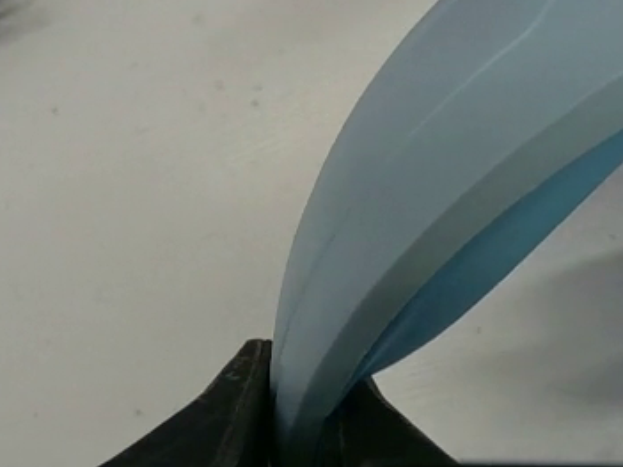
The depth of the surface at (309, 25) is 29.9 cm.
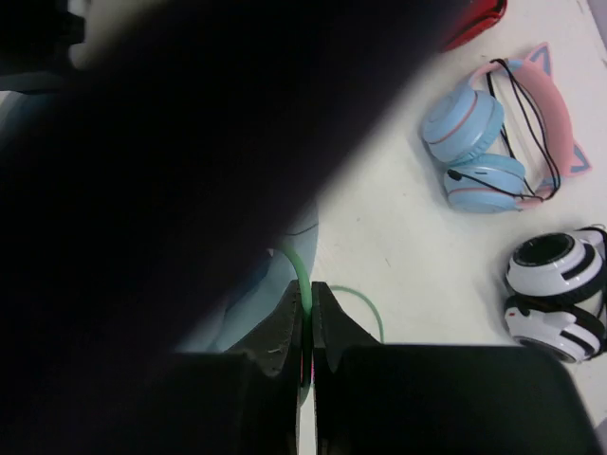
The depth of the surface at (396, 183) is 43.2 cm.
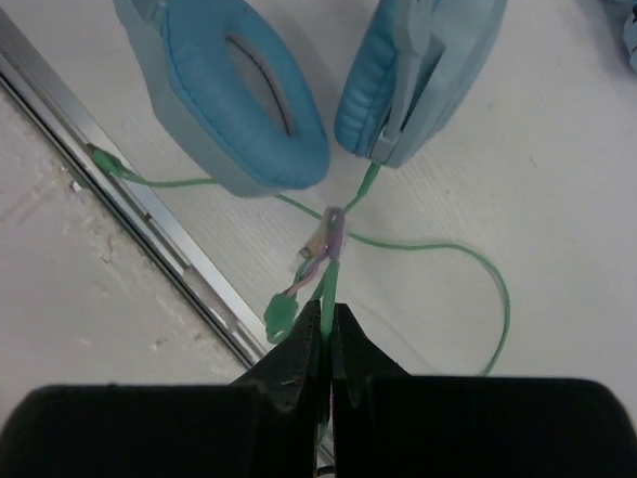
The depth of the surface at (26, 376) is 37.7 cm.
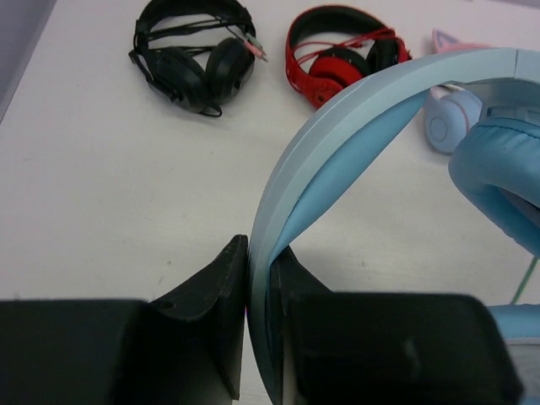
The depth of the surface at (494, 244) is 43.5 cm.
